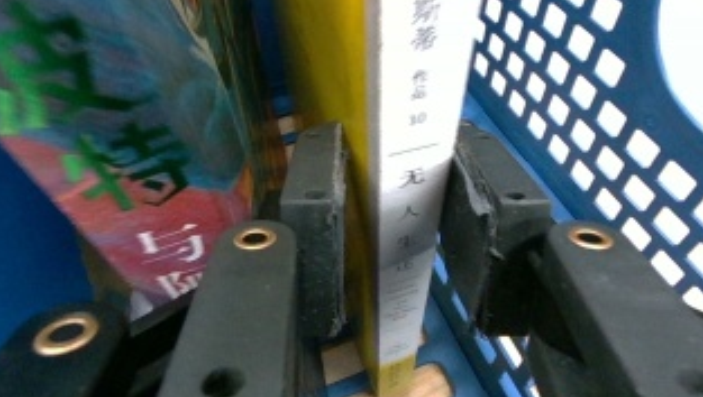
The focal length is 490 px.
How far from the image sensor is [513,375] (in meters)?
0.16

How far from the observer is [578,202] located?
22.8 cm

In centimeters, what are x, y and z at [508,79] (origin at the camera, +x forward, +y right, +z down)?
(25.1, 8.2, -6.2)

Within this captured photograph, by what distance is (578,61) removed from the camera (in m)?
0.20

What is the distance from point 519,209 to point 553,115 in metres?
0.18

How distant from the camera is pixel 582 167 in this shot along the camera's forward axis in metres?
0.22

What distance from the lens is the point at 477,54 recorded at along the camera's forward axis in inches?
10.73

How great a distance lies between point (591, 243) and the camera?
0.241 feet

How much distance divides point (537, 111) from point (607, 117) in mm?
41

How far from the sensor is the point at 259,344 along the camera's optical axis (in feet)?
0.18

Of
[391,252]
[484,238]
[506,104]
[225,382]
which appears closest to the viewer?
[225,382]

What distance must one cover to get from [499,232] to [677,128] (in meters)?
0.13

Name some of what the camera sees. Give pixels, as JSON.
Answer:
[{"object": "white-spined book", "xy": [423, 77]}]

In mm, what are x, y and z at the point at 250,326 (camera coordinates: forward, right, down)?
(57, -12, 15)

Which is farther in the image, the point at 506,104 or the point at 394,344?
the point at 506,104

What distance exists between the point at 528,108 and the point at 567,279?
194 millimetres

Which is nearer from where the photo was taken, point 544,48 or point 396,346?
point 396,346

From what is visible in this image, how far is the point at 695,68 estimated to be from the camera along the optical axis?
307 millimetres
